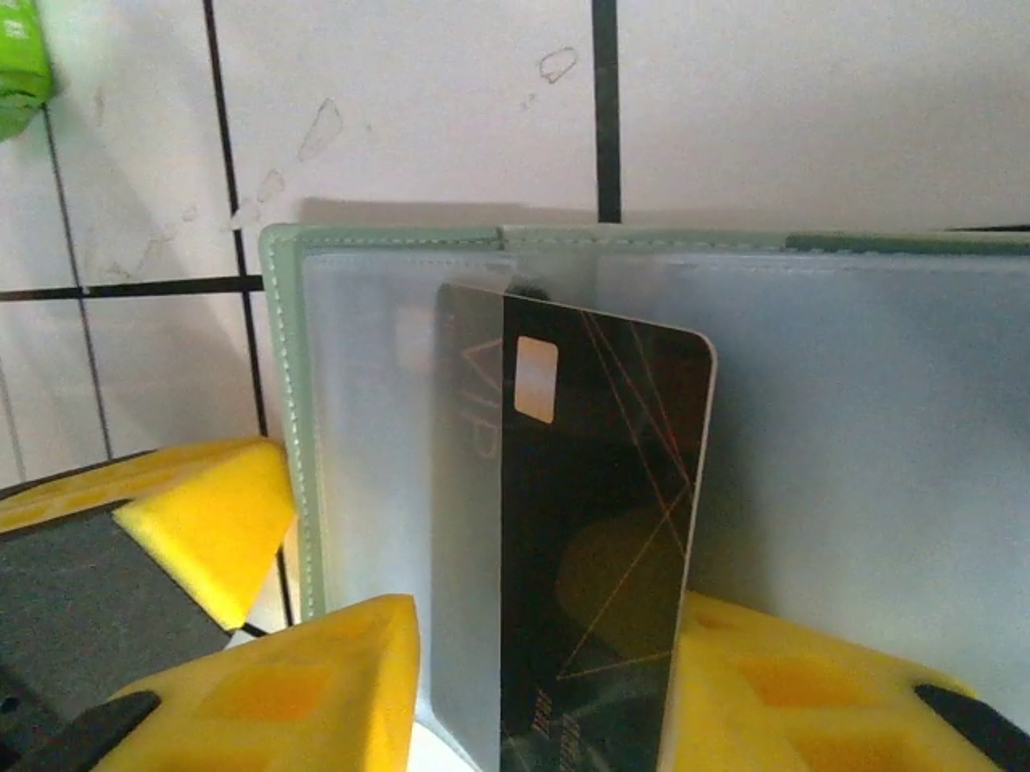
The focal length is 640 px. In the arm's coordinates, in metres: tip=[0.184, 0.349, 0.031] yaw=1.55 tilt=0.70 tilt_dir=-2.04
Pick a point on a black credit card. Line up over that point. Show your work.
Black credit card: pixel (596, 531)
Where the gripper would land: (529, 626)
Offset right in the picture ≈ 0.013 m
Offset up in the picture ≈ 0.018 m
Picture right, in the arm's axes = (cos(yaw), sin(yaw)) = (cos(1.55), sin(1.55)) = (0.021, 1.000)
Picture up, in the arm's axes = (-sin(yaw), cos(yaw)) = (-1.000, 0.021)
Move = offset right × picture right + offset up × picture up = 0.013 × (0.021, 1.000) + 0.018 × (-1.000, 0.021) = (-0.018, 0.013) m
New position = tip + move = (0.184, 0.349) + (-0.018, 0.013) = (0.166, 0.362) m
Length of the move = √((-0.018)² + 0.013²) = 0.022 m
Lined up already (within 0.02 m)? 0.022 ≥ 0.02, so no
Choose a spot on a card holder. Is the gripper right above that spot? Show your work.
Card holder: pixel (902, 418)
Where the gripper would land: (529, 626)
Offset right in the picture ≈ 0.043 m
Offset up in the picture ≈ 0.035 m
Picture right, in the arm's axes = (cos(yaw), sin(yaw)) = (cos(1.55), sin(1.55)) = (0.021, 1.000)
Picture up, in the arm's axes = (-sin(yaw), cos(yaw)) = (-1.000, 0.021)
Move = offset right × picture right + offset up × picture up = 0.043 × (0.021, 1.000) + 0.035 × (-1.000, 0.021) = (-0.034, 0.044) m
New position = tip + move = (0.184, 0.349) + (-0.034, 0.044) = (0.150, 0.393) m
Length of the move = √((-0.034)² + 0.044²) = 0.056 m
Lined up (within 0.02 m)? 0.056 ≥ 0.02, so no
